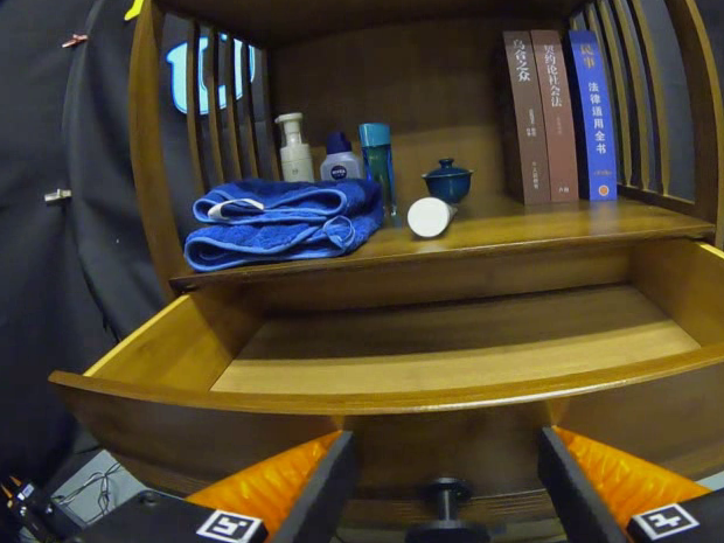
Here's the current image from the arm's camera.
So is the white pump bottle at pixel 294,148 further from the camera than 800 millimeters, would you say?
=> No
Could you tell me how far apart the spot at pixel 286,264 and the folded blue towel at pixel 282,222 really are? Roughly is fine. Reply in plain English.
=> Straight line: 46 millimeters.
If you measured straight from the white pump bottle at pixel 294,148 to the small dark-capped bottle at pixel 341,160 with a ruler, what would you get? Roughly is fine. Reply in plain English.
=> 70 millimeters
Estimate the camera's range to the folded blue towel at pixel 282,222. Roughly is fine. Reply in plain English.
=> The folded blue towel at pixel 282,222 sits about 346 millimeters away.
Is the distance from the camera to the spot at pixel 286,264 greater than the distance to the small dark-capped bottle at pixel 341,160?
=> No
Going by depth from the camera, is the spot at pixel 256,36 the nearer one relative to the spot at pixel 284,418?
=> No
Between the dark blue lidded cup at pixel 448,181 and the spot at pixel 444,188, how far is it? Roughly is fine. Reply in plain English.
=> About 14 millimeters apart.
